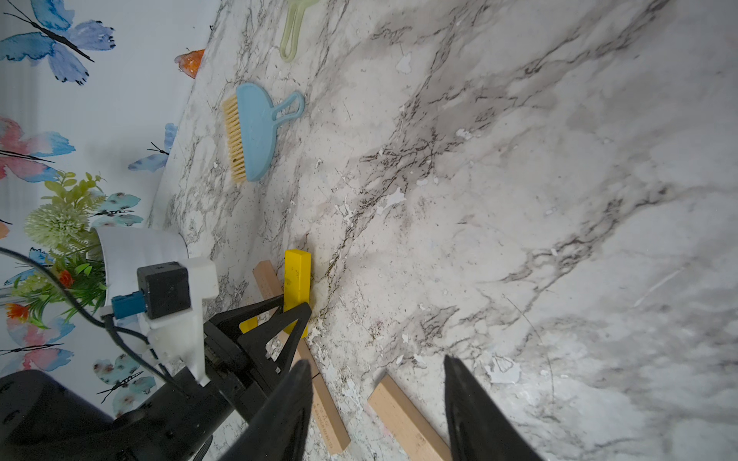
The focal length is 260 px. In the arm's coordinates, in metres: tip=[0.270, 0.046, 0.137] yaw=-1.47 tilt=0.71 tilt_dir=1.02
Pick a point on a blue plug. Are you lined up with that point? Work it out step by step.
Blue plug: at (127, 305)
Spot straight below the gripper: (466, 289)
Error right in the image ≈ -0.177 m
Error up in the image ≈ -0.002 m
Image right, in the arm's axes = (cos(yaw), sin(yaw)) = (cos(-1.47), sin(-1.47)) = (0.101, -0.995)
Image up, in the arm's axes = (-sin(yaw), cos(yaw)) = (0.995, 0.101)
Move = error right · image right + error up · image up = -0.177 · (0.101, -0.995) + (-0.002) · (0.995, 0.101) = (-0.020, 0.176) m
New position = tip + move = (0.270, 0.046) + (-0.020, 0.176) = (0.250, 0.222) m
Length of the move = √((-0.020)² + 0.176²) = 0.177 m
Lined up (within 0.02 m)? 0.177 ≥ 0.02, so no
